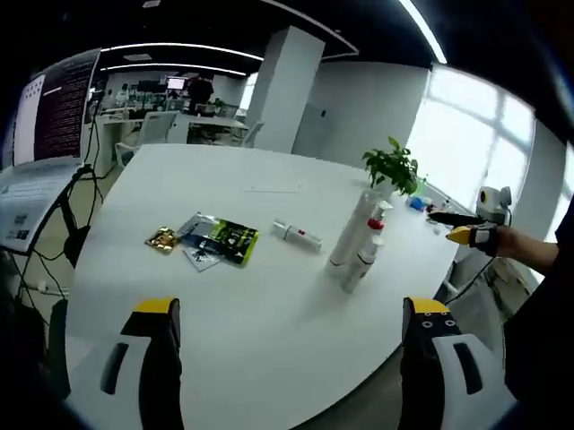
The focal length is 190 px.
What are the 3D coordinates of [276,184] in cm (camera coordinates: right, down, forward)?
(-5.6, -11.6, 71.8)

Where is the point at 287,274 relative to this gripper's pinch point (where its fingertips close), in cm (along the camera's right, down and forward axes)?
(-0.5, 6.1, 22.3)

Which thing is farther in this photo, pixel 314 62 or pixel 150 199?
pixel 314 62

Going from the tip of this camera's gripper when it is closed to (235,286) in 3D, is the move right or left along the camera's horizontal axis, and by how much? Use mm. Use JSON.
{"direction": "left", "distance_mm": 89}

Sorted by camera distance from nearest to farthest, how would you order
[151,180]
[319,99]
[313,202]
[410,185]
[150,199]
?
[150,199], [151,180], [313,202], [410,185], [319,99]

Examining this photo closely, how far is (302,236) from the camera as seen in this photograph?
419 millimetres

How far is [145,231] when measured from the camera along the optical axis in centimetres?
30.9

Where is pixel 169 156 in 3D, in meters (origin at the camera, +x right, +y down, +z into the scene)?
(-0.544, -0.265, 0.697)

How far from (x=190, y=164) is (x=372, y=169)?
1.010 meters

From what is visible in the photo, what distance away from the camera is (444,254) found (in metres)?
0.650

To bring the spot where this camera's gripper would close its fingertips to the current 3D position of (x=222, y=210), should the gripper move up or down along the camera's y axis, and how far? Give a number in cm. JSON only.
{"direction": "up", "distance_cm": 6.2}

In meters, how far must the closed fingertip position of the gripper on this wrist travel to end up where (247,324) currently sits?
0.165

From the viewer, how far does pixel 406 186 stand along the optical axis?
39.87 inches

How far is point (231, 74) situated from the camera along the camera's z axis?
15.610ft

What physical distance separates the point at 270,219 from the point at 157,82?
18.077 ft

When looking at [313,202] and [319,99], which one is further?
[319,99]

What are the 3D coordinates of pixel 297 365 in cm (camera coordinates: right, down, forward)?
(0.8, 20.2, 19.6)

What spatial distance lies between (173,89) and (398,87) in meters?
5.009

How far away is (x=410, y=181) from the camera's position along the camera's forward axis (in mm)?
968

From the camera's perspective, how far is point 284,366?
0.192m

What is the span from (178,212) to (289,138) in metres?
3.116

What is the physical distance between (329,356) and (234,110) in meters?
4.072

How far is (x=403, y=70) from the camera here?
1902 millimetres

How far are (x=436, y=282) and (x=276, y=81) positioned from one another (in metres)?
3.163

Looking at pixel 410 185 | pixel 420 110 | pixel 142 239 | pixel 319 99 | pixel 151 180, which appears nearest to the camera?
pixel 142 239

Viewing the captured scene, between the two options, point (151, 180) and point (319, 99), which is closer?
point (151, 180)

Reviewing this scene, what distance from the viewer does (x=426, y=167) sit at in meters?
2.032
